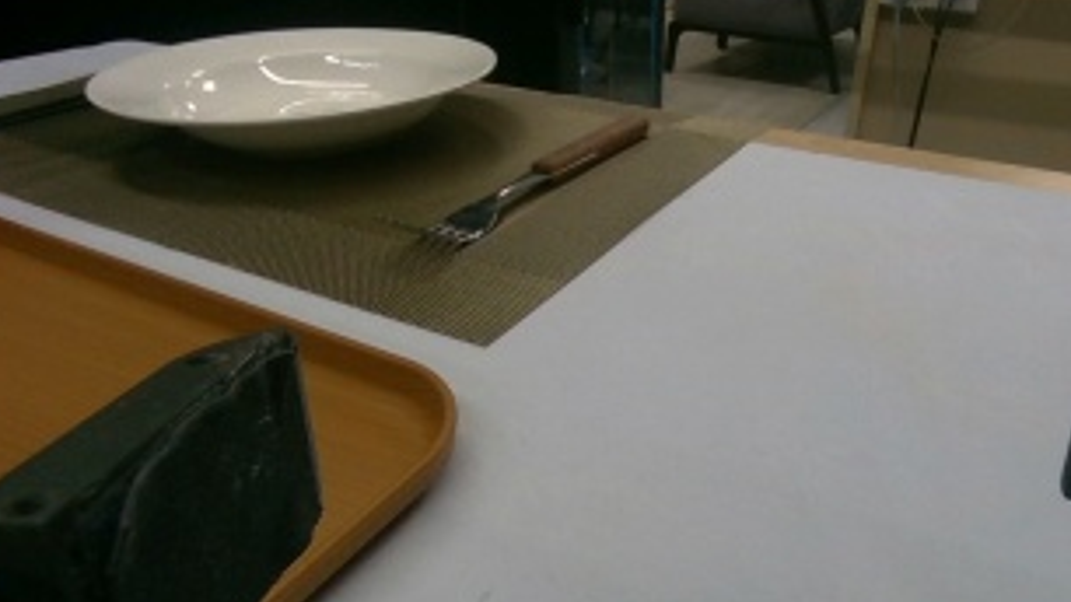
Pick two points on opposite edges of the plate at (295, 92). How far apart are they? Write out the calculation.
Actual size ≈ 18.8 cm
Opposite edges: (89, 91), (456, 91)
Size in the image = 456 - 89 = 367 px
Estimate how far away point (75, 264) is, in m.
0.28
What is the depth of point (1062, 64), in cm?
130.5
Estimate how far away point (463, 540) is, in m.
0.18
